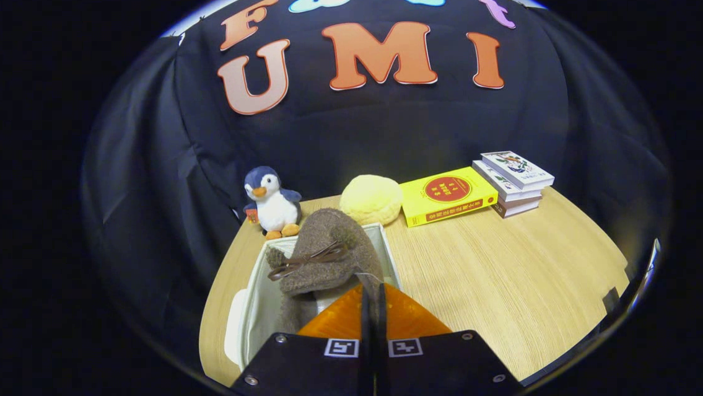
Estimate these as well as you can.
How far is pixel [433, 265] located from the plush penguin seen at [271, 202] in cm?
41.7
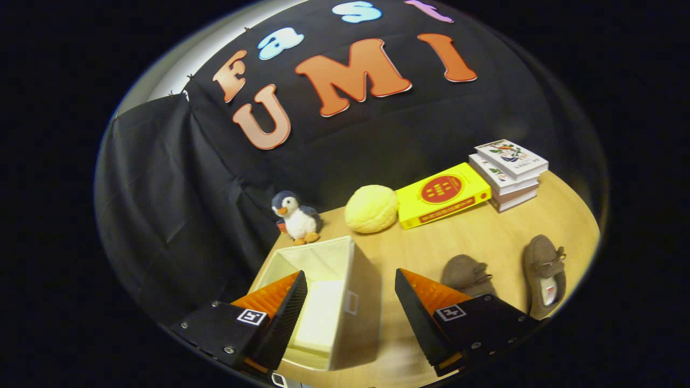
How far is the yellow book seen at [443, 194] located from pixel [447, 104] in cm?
40.8
